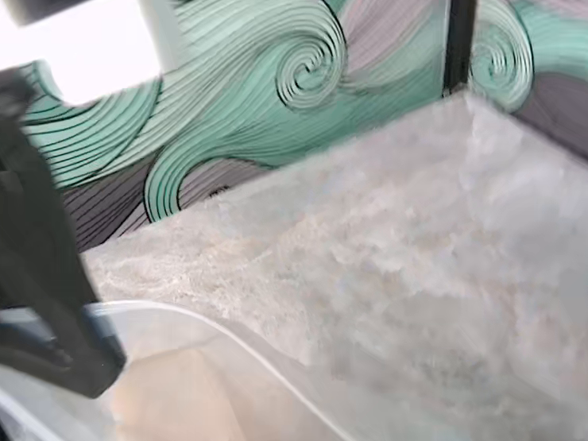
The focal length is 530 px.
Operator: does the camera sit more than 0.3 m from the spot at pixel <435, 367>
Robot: yes
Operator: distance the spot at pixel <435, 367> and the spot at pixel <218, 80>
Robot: 0.433 m
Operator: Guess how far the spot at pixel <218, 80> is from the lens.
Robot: 0.716 m
